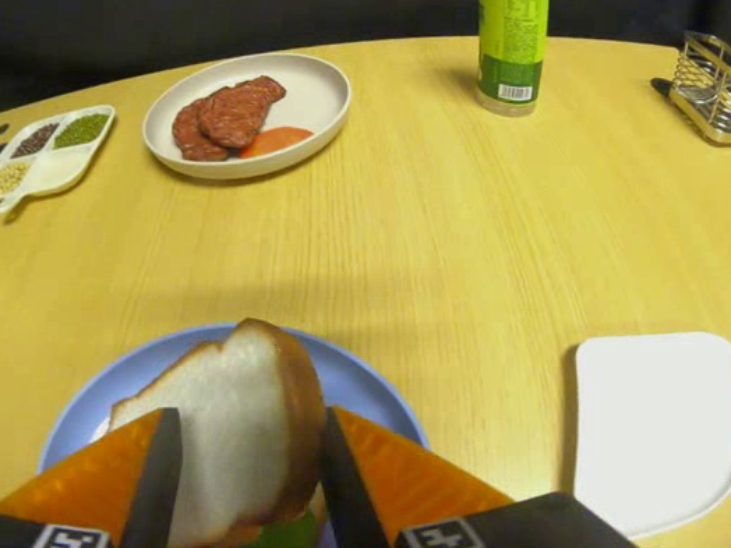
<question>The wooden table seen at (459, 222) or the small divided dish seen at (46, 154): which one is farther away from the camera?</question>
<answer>Of the wooden table seen at (459, 222) and the small divided dish seen at (46, 154), the more remote from the camera is the small divided dish.</answer>
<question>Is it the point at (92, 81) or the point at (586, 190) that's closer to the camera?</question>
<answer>Between the point at (92, 81) and the point at (586, 190), the one more in the foreground is the point at (586, 190).</answer>
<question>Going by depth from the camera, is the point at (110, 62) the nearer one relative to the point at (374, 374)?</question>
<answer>no</answer>
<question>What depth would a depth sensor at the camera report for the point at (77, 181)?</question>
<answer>The photo places the point at (77, 181) at a depth of 372 millimetres.</answer>
